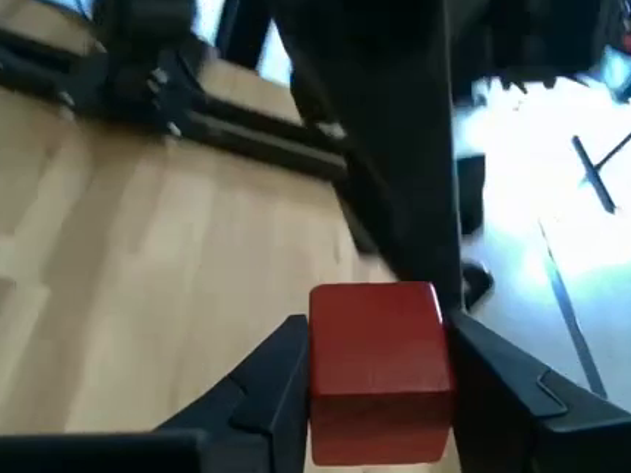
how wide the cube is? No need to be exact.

27 millimetres

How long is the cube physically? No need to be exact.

38 millimetres

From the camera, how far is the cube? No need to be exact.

90 millimetres

